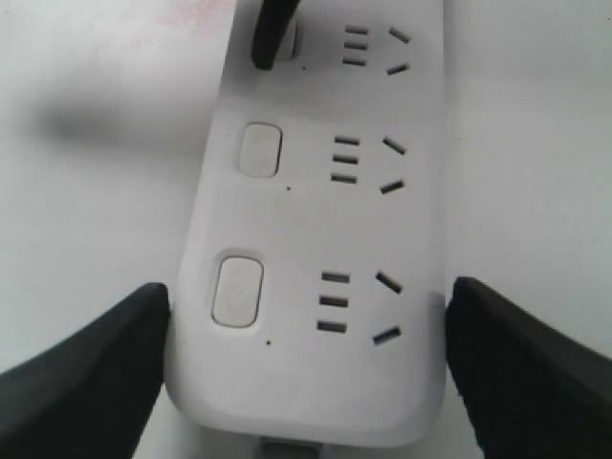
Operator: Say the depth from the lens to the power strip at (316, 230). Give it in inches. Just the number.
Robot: 4.7
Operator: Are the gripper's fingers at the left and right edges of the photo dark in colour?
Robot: Yes, the gripper's fingers are dark.
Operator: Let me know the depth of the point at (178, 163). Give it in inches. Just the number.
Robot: 6.4
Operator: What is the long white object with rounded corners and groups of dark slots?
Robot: It is a power strip.
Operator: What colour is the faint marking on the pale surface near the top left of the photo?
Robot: Pink.
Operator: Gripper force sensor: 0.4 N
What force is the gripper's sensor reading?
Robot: The gripper's force sensor reads 0.4 N.
